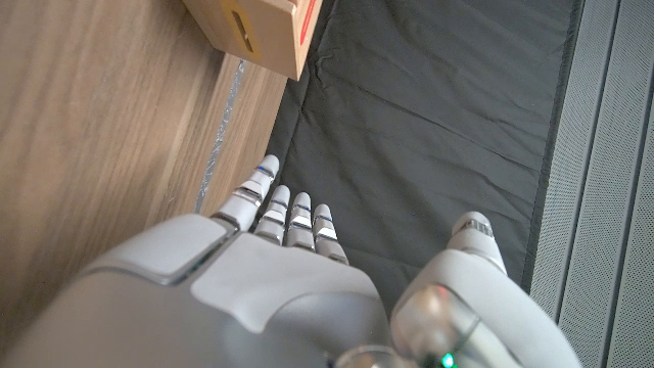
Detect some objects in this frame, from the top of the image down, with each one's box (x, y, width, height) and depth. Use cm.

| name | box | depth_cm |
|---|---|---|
| black fabric sheet | [268, 0, 306, 312] | 63.7 |
| gray perforated metal panel | [530, 0, 87, 319] | 135.6 |
| wooden box | [183, 0, 139, 80] | 17.2 |

